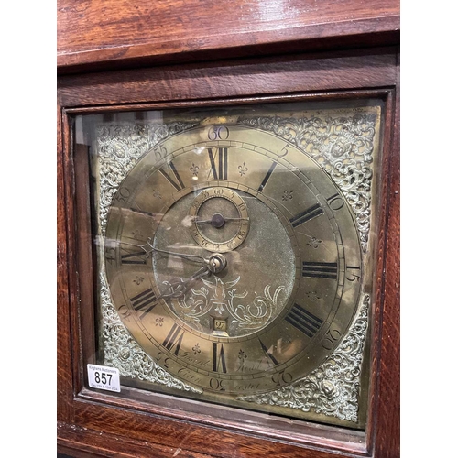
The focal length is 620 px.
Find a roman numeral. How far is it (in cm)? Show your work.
Pixel: (303, 321)
Edge pixels: (289, 311), (317, 330)
Size in the image = √((317 - 289)² + (330 - 311)²) = 34 px
Actual size ≈ 3.3 cm
Depth = focal length × actual size / size in the image = 620 × 3.3 / 34 = 60.2 cm
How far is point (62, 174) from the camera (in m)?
0.676
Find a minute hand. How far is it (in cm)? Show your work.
Pixel: (208, 262)
Edge pixels: (123, 242), (225, 265)
Size in the image = √((225 - 123)² + (265 - 242)²) = 105 px
Actual size ≈ 10.9 cm
Depth = focal length × actual size / size in the image = 620 × 10.9 / 105 = 64.4 cm
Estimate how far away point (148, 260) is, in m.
0.671
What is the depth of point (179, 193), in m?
0.651
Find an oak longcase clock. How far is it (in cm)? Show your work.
Pixel: (229, 259)
Edge pixels: (223, 454), (237, 64)
Size in the image = √((237 - 223)² + (454 - 64)²) = 390 px
Actual size ≈ 40.4 cm
Depth = focal length × actual size / size in the image = 620 × 40.4 / 390 = 64.2 cm
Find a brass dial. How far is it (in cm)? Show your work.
Pixel: (232, 258)
Edge pixels: (173, 136), (292, 381)
Size in the image = √((292 - 173)² + (381 - 136)²) = 272 px
Actual size ≈ 28.3 cm
Depth = focal length × actual size / size in the image = 620 × 28.3 / 272 = 64.5 cm
